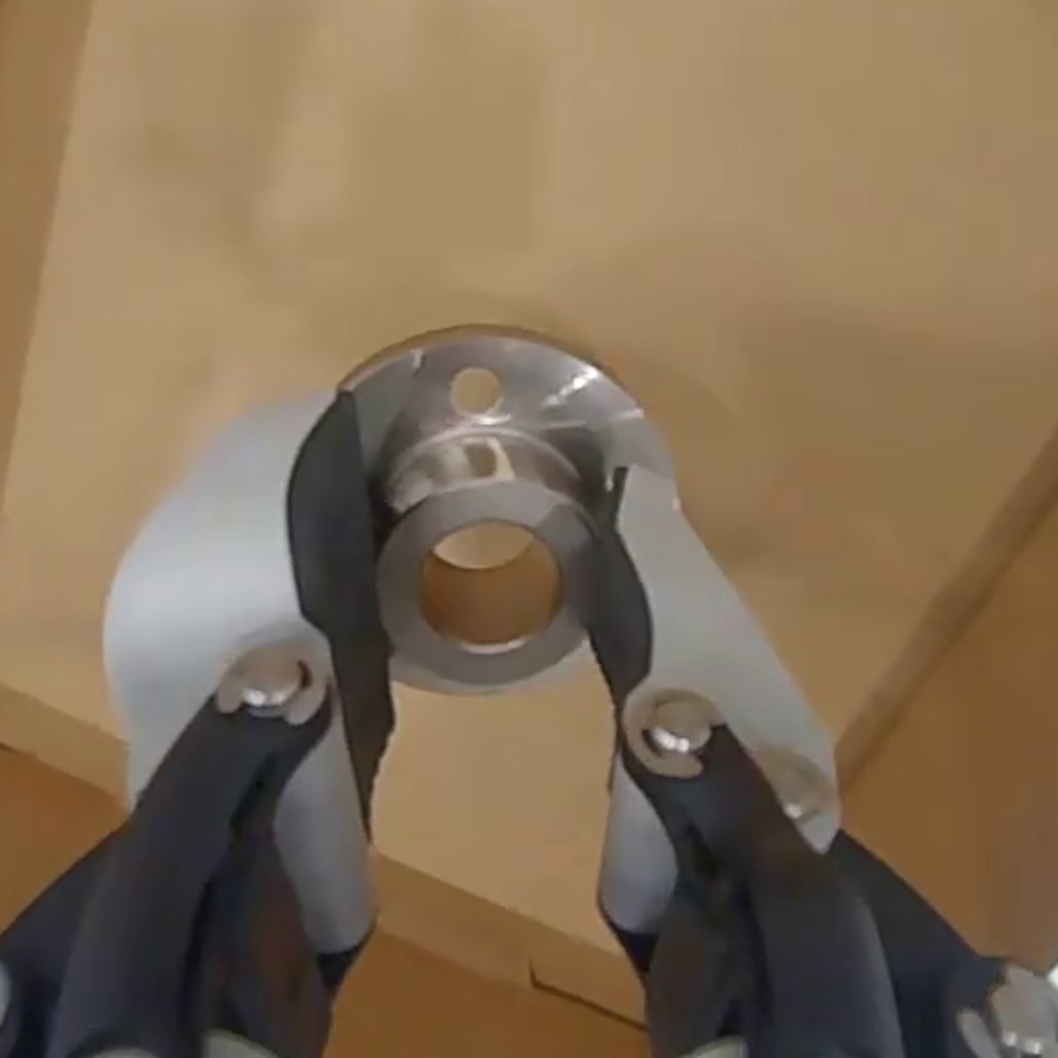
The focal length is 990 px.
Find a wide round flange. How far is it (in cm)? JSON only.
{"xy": [484, 435], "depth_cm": 13.4}
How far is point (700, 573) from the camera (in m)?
0.112
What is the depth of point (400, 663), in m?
0.138
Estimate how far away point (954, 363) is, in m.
0.157
